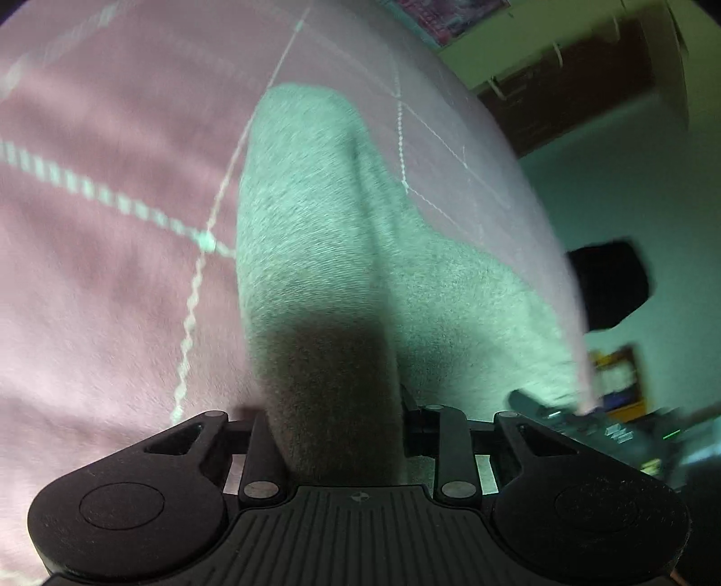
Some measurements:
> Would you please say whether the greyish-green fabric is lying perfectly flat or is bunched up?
Bunched up, with a raised fold
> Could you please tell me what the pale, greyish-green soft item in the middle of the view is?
A piece of cloth or clothing
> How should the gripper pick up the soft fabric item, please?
Pinch a raised fold and lift gently
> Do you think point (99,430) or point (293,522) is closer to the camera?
point (293,522)
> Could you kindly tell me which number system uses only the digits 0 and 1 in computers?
Binary
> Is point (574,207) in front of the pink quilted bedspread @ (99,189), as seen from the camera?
no
